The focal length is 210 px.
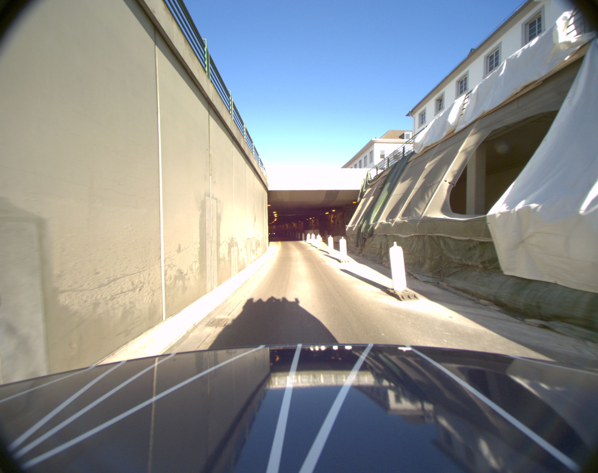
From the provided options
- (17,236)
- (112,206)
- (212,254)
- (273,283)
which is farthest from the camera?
(273,283)

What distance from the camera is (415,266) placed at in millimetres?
7272

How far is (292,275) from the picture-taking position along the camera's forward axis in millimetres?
8462

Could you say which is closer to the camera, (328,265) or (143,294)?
(143,294)

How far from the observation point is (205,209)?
5.25m

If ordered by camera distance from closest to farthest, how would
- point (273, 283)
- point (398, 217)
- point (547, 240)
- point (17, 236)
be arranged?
point (17, 236) < point (547, 240) < point (273, 283) < point (398, 217)

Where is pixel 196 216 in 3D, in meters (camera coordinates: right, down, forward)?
(-2.37, -0.50, 4.79)

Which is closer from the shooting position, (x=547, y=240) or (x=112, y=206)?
(x=112, y=206)

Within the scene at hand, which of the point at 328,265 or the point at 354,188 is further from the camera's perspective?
the point at 354,188

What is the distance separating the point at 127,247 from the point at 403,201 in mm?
9565

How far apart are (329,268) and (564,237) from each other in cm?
737

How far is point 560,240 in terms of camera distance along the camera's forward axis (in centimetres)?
301

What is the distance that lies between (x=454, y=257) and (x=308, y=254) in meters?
10.9

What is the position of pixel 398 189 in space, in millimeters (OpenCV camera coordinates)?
(4812, -2417, 10268)

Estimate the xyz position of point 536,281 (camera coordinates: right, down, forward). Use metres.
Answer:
(3.97, 0.71, 3.53)

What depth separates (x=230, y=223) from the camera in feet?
23.9

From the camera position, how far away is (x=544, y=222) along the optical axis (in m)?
3.25

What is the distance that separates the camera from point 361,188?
17551 mm

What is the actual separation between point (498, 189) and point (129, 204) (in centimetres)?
1625

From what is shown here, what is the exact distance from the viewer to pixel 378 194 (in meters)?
13.5

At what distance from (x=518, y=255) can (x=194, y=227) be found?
20.9 ft

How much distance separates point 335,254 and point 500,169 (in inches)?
403

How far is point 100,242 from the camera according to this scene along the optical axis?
2.50m
